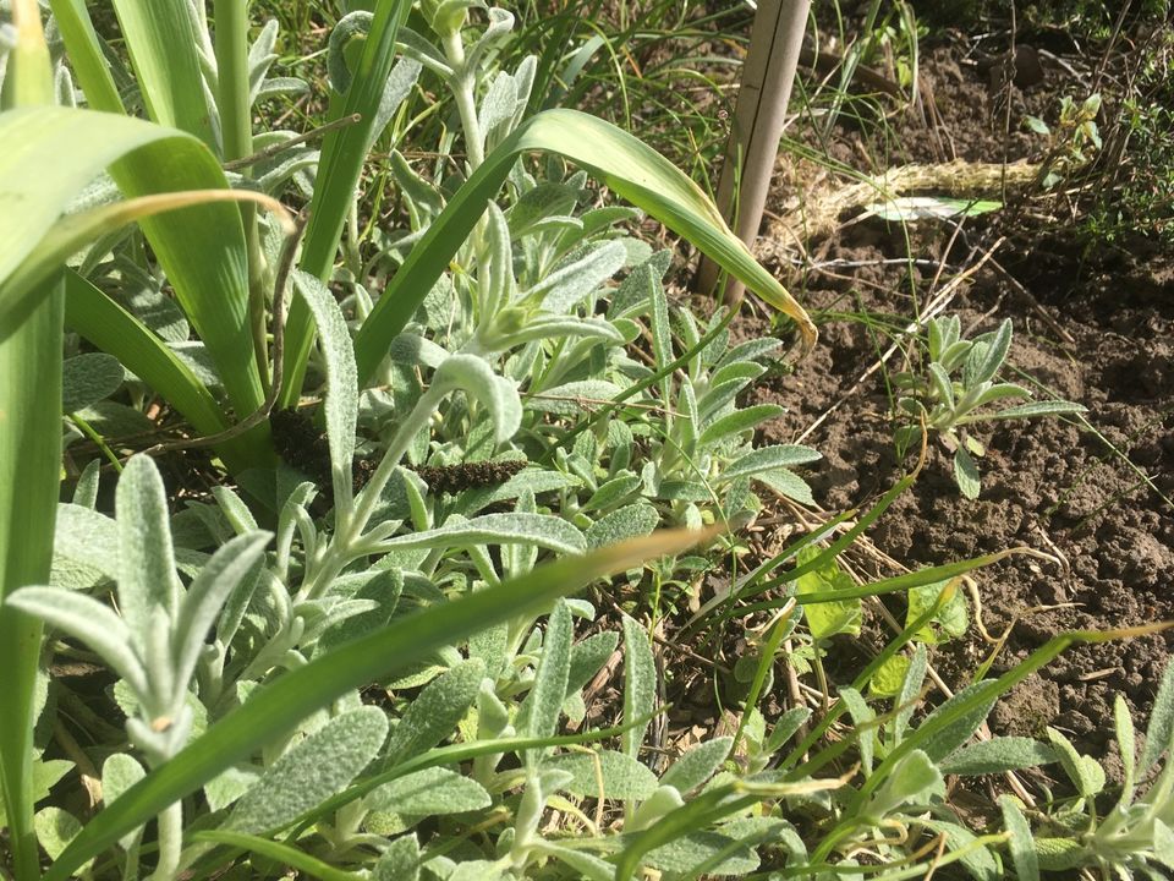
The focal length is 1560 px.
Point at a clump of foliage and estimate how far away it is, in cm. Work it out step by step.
Position in the image: (964, 394)
Edges: (959, 318), (959, 490)
Size in pixels = 490 - 318 = 172 px
Actual size ~ 8.6 cm
Distance = focal length * actual size / size in pixels = 1560 * 8.6 / 172 = 78.0 cm
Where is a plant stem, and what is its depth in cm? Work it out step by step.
Position in the image: (465, 100)
Edges: (451, 33), (478, 167)
Size in pixels = sqrt((478 - 451)**2 + (167 - 33)**2) = 137 px
Actual size ~ 5.9 cm
Distance = focal length * actual size / size in pixels = 1560 * 5.9 / 137 = 67.2 cm
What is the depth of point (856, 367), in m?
0.841
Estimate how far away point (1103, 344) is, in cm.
85.4
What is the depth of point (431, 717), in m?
0.550
